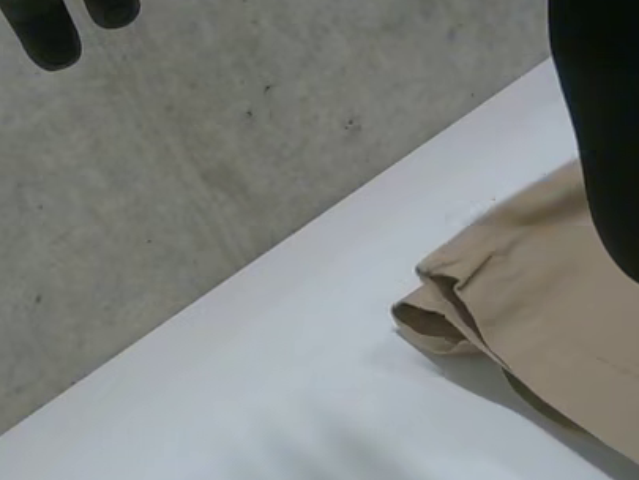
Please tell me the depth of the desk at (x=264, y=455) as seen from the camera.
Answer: Approximately 36 centimeters.
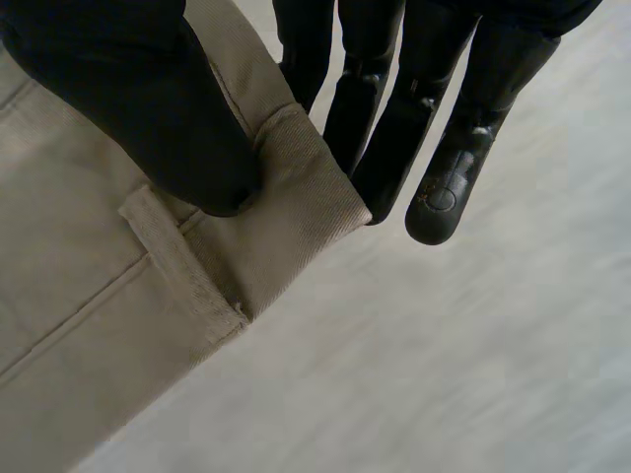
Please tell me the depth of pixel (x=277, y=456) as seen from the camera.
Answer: Approximately 52 centimeters.
